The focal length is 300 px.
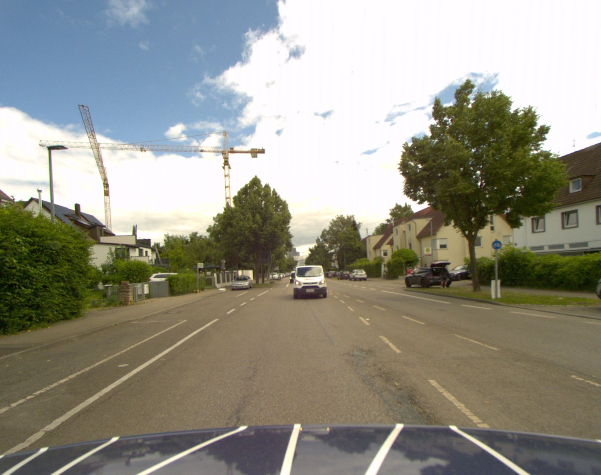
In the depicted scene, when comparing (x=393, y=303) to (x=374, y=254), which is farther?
(x=374, y=254)

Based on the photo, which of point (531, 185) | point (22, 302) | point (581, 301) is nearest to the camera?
point (22, 302)

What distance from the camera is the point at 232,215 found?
115 ft

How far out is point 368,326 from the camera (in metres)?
8.90

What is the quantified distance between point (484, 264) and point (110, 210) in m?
79.1

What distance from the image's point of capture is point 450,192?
1413 centimetres

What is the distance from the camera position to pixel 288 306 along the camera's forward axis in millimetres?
14702

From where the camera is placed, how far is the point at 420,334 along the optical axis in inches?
295

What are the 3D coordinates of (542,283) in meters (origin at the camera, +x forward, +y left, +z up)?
(17.17, -13.81, -2.66)

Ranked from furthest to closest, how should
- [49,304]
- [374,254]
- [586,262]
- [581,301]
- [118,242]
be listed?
[374,254], [118,242], [586,262], [581,301], [49,304]

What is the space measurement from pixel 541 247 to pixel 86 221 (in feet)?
173

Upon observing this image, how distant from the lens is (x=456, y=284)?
25.5 meters

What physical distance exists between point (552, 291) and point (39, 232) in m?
23.0

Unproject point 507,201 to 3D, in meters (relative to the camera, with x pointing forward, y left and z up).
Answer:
(16.00, -10.69, 1.78)

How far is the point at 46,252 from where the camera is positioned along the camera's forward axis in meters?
8.99

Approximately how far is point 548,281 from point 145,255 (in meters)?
41.8

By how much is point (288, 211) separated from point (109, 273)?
20181 mm

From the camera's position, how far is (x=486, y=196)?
48.2 feet

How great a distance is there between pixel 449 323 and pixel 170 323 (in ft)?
30.6

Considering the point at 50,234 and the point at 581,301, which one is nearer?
the point at 50,234

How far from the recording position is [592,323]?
8432 mm

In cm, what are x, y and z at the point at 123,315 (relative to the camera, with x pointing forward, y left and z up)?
(1233, 741, -330)

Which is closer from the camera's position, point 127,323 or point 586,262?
point 127,323
